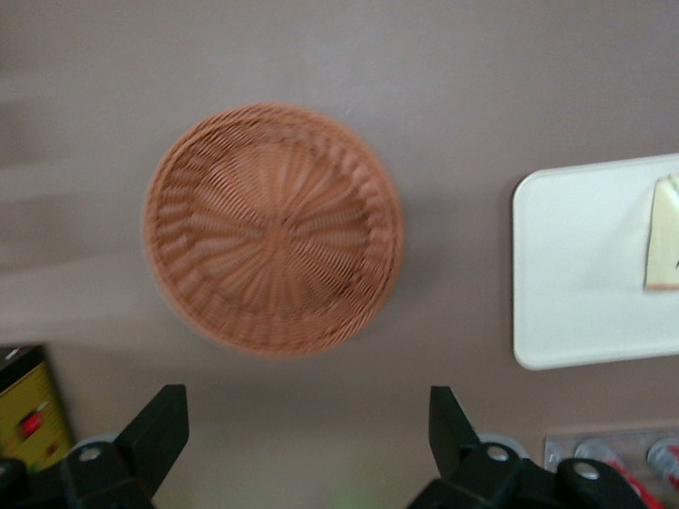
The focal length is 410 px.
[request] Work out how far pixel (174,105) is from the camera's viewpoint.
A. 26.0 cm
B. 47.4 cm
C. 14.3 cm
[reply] B
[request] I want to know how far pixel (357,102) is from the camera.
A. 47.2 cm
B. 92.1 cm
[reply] A
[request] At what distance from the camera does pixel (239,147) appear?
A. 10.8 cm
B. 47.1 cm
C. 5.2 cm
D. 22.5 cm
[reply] B
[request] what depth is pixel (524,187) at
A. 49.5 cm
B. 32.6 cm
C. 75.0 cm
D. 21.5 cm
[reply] A
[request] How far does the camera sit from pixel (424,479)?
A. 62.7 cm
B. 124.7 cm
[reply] A
